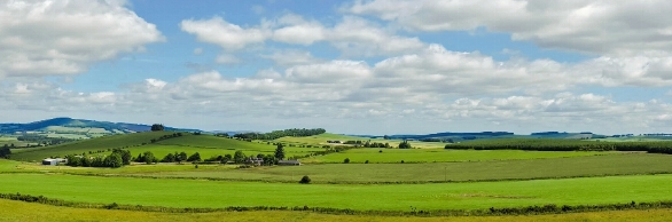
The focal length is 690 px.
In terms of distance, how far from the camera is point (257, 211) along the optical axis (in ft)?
215

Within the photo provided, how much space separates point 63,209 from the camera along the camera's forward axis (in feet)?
215

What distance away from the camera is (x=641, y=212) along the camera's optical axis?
6237 cm

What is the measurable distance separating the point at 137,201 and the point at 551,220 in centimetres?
4229

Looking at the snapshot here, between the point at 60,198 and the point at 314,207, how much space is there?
2915 cm

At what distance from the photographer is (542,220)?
57740 mm

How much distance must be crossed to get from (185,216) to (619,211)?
39613 millimetres

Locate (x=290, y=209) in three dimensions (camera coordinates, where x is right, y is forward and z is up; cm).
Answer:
(-428, 6588, -944)

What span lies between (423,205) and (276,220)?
1679 cm

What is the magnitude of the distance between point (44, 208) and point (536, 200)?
4864 centimetres

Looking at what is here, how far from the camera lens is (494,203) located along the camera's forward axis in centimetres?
7006

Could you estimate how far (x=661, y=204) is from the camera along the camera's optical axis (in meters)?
67.1

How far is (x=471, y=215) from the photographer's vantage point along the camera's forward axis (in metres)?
62.1

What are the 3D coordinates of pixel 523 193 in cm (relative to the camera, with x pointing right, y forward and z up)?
(2150, 7896, -953)

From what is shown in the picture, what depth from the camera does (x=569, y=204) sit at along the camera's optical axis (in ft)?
224

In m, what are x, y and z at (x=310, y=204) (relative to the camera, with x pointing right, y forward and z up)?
(-2.60, 70.56, -9.53)

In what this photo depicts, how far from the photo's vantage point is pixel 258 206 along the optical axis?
68664 millimetres
